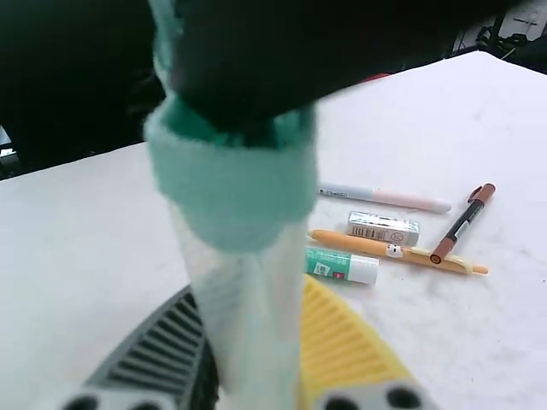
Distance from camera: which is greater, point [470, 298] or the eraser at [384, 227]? the eraser at [384, 227]
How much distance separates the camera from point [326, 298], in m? 0.114m
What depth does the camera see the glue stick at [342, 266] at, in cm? 29.6cm
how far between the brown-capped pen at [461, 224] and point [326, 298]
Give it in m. 0.259m
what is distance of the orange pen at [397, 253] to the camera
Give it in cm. 31.7cm
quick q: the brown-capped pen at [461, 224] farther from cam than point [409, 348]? yep
